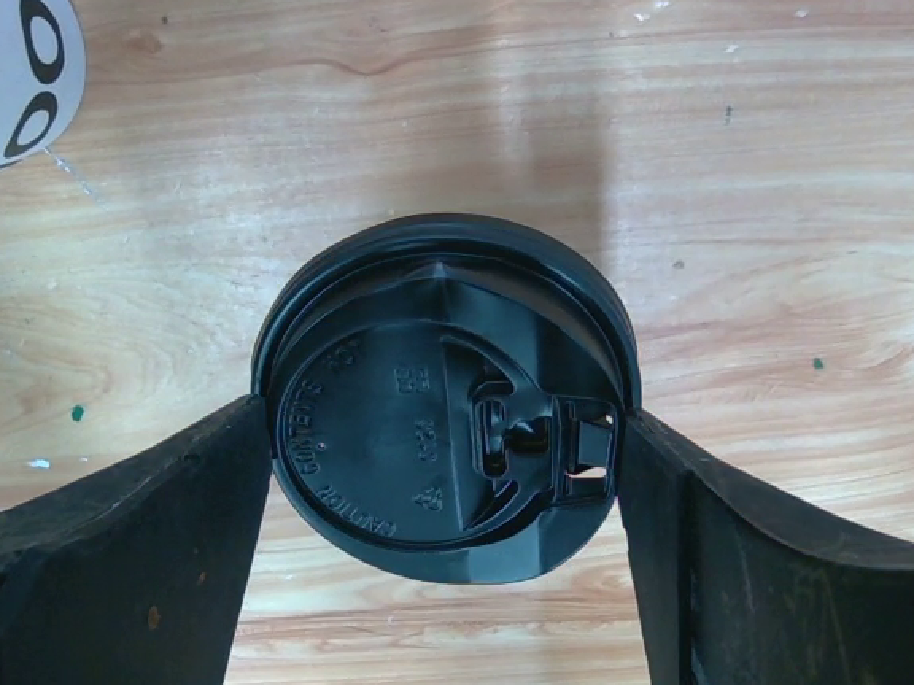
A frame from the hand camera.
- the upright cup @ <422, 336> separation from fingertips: 24 millimetres.
